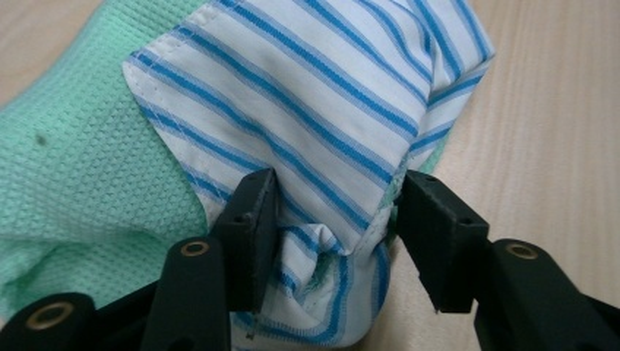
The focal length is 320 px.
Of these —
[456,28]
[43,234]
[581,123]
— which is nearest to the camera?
[43,234]

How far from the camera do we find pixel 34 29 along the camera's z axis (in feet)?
0.428

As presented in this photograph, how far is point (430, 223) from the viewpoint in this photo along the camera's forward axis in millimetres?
77

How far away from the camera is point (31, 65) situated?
0.126 metres

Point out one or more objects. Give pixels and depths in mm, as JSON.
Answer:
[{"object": "striped cloth", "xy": [322, 103], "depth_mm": 90}]

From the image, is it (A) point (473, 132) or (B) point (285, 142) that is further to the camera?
(A) point (473, 132)

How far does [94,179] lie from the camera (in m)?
0.097

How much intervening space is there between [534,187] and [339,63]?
0.095 m

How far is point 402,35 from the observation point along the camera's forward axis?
10.0cm

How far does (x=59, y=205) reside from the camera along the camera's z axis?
0.300ft

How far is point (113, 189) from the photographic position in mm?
96

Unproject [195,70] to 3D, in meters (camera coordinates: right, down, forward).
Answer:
(-0.036, -0.033, 0.099)

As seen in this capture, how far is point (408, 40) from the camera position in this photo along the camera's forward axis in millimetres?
101

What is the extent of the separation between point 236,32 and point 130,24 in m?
0.041

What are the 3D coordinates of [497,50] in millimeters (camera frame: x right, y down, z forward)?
(86, -57, 144)

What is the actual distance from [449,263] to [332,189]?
0.037 metres

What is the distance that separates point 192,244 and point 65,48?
11.7 centimetres

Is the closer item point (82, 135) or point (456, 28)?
point (82, 135)
